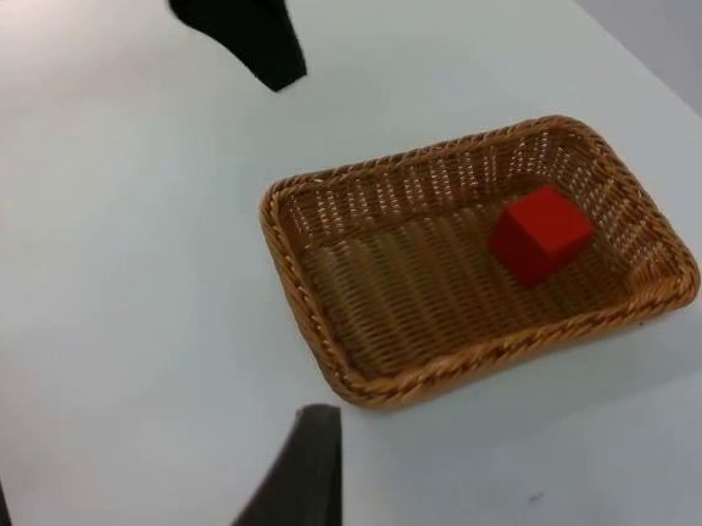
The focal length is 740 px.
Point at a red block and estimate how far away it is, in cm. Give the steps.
Location: (541, 233)
Endpoints: (505, 266), (571, 203)
Span in pixels = √((571 - 505)² + (266 - 203)²) = 91 px
Physical span ≈ 6.9 cm
Depth = focal length · physical span / span in pixels = 740 · 6.9 / 91 = 56.1 cm
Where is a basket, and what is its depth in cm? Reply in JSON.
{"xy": [405, 307], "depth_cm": 56.6}
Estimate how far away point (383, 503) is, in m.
0.493
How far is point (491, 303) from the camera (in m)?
0.575
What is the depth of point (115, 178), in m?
0.631
